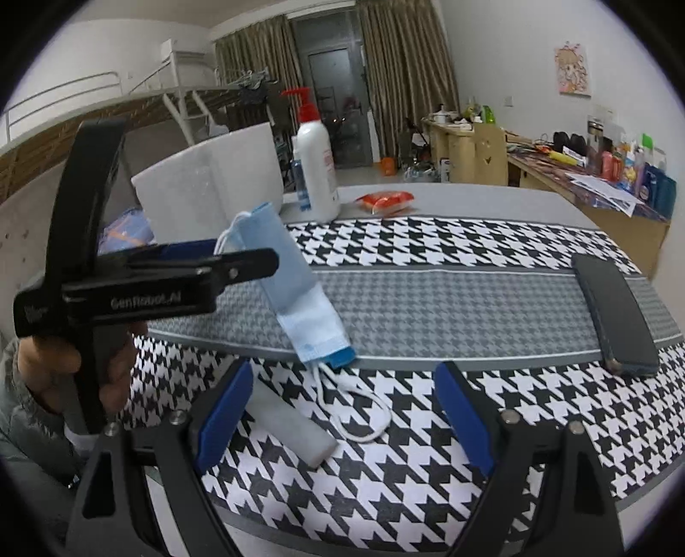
Query: Please report the distance between the lens and the mask near (296,291).
Result: 0.217 m
Query: What distance is the white foam strip near (293,433) from the camera at?
Result: 0.133 m
Query: State how much farther from the camera point (393,139) is than point (419,323).
Result: 2.953 m
